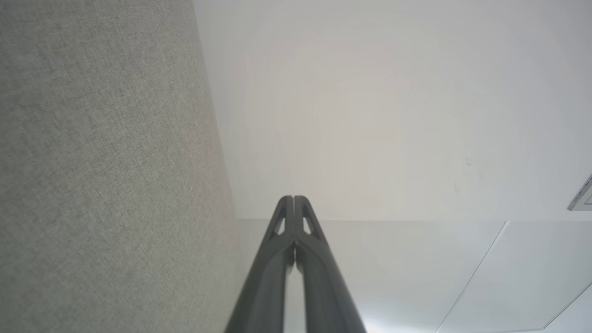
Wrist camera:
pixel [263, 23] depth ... 35 centimeters.
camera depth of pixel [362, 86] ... 37 centimeters.
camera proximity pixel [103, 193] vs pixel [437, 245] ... Pixel [103, 193].
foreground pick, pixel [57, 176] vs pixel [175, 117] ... Pixel [57, 176].
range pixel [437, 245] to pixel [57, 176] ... 69 centimeters.
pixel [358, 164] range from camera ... 46 centimeters.
